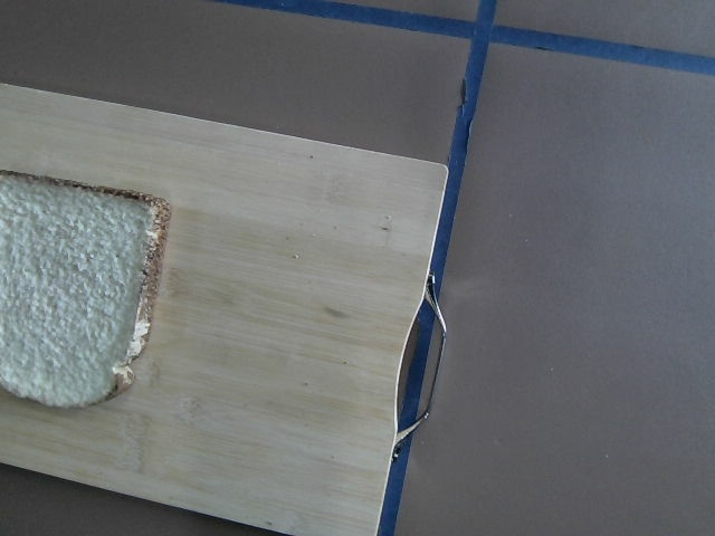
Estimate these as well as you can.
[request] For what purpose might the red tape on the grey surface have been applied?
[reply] The tape on the grey surface is blue rather than red, and its purpose is not shown.
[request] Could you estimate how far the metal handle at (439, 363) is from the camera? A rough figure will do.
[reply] 32cm.
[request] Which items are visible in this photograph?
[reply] Bread slice, wooden board with handle, blue tape
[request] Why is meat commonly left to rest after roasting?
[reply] Resting helps the meat retain more of its juices when it is carved.
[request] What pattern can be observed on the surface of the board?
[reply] Fine wood-grain streaks
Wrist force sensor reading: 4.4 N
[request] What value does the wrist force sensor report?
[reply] 4.4 N
